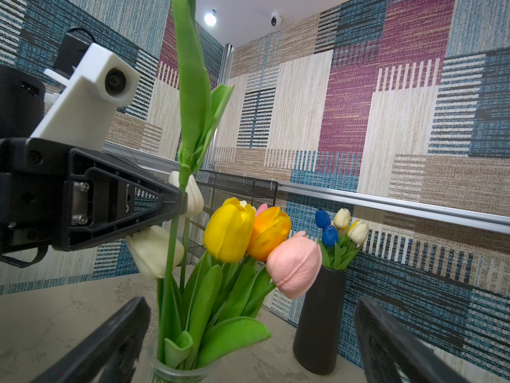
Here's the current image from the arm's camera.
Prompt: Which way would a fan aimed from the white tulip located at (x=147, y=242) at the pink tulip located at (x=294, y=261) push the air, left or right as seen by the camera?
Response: right

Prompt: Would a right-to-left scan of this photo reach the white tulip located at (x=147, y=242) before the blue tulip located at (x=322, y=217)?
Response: no

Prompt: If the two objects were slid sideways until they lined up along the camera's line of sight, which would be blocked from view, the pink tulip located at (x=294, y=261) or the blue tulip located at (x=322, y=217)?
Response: the blue tulip

